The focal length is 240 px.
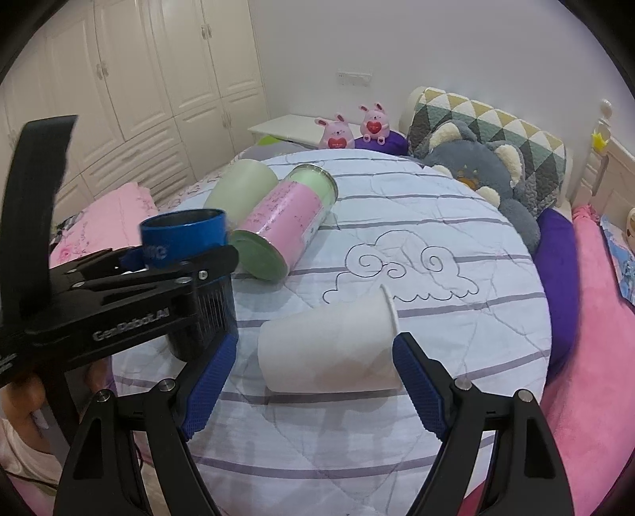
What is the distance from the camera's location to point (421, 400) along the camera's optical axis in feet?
0.261

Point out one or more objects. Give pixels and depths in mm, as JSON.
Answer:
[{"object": "white paper cup", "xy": [330, 345], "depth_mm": 132}]

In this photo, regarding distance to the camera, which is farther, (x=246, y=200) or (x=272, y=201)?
(x=246, y=200)

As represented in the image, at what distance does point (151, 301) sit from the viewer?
0.260ft

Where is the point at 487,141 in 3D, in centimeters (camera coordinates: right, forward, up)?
(62.9, 61.8, 46.9)

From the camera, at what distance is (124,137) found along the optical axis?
110.7 centimetres

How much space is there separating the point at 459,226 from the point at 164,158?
188.8cm

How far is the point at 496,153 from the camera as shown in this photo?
56.8cm

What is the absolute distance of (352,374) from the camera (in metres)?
0.129

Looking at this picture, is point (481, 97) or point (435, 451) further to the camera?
point (481, 97)

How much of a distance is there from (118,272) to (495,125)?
3.537 feet

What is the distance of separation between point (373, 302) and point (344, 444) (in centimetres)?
10.2

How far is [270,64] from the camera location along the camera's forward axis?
136.5 cm

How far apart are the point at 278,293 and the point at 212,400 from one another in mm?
154

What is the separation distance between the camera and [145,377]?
17.7 cm

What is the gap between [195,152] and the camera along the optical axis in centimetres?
157.1

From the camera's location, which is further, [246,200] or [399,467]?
[246,200]

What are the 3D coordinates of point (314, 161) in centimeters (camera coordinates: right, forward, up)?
(0.3, 41.2, 19.9)
